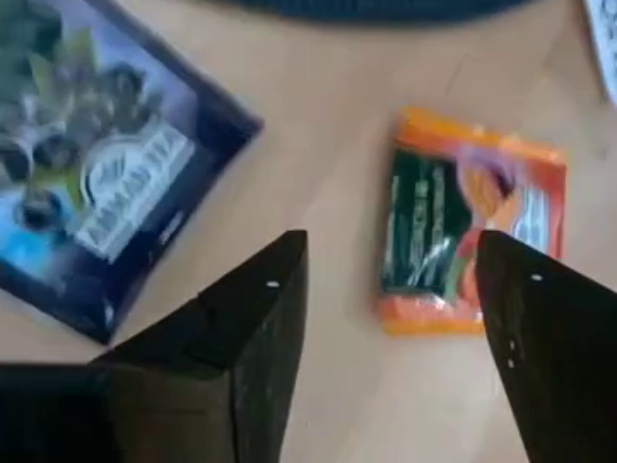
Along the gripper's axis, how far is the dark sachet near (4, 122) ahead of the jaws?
16 mm
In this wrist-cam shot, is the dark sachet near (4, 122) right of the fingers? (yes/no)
No
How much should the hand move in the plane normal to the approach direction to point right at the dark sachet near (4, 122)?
81 mm to the left, 23 mm up
